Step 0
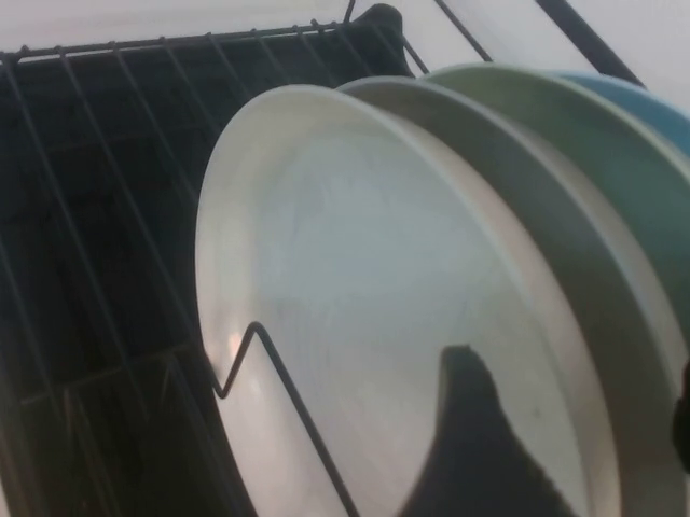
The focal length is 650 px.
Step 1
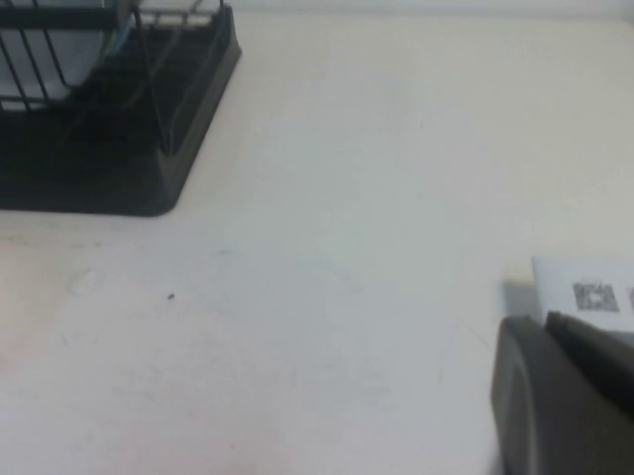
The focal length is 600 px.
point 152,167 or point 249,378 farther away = Point 152,167
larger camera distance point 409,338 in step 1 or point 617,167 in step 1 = Point 617,167 in step 1
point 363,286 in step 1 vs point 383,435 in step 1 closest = Point 383,435 in step 1
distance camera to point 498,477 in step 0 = 72 mm
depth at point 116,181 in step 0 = 336 mm
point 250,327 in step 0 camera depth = 259 mm
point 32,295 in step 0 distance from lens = 292 mm
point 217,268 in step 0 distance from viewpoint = 256 mm
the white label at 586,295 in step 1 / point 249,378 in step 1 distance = 175 mm
